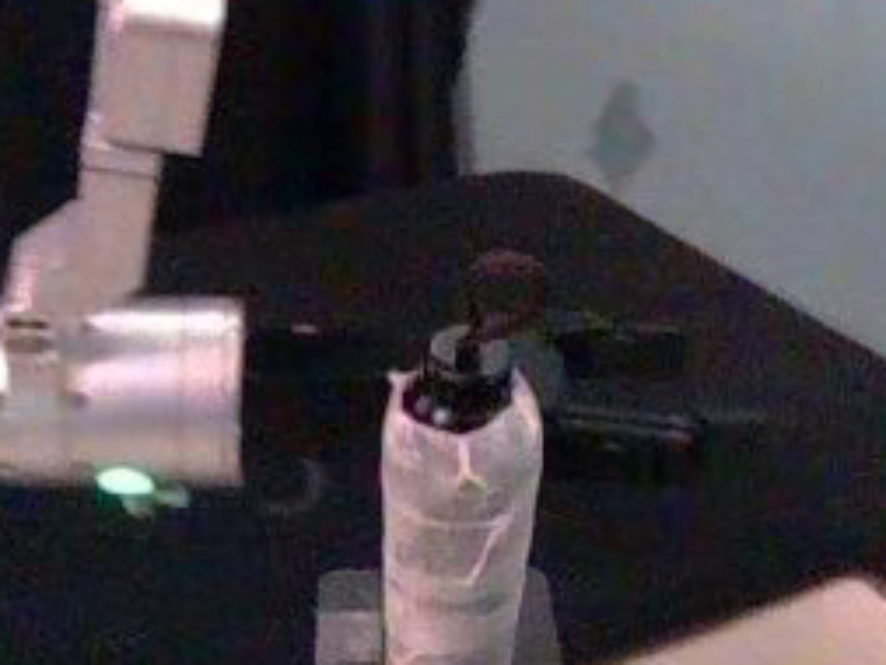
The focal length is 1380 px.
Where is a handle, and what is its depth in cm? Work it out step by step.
Location: (457, 540)
Edges: (383, 568), (527, 568)
Size in the image = 527 - 383 = 144 px
Physical size ≈ 1.3 cm
Depth = focal length * physical size / size in the image = 1380 * 1.3 / 144 = 12.5 cm
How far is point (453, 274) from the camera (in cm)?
81.2
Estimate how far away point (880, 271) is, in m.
0.696
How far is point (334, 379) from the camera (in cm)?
41.9
